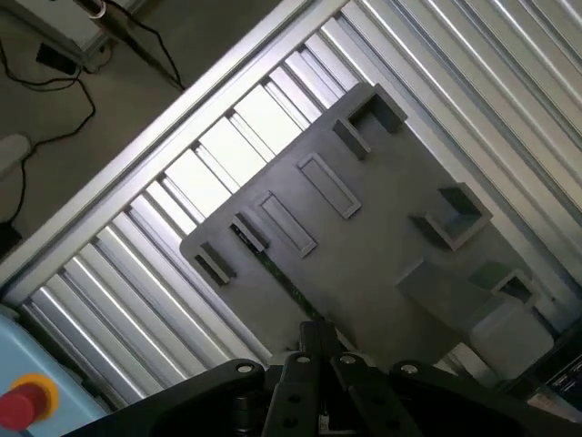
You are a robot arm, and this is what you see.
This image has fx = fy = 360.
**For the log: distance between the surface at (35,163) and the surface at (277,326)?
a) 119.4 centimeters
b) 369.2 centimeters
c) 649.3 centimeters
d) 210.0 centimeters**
a

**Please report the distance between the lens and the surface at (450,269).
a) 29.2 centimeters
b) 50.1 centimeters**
a

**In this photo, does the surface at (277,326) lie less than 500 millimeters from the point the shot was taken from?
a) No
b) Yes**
b

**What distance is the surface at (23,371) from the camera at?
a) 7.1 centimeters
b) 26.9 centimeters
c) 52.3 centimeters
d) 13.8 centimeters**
b

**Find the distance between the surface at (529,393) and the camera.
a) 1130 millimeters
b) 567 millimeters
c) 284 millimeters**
c

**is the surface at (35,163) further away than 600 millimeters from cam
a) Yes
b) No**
a

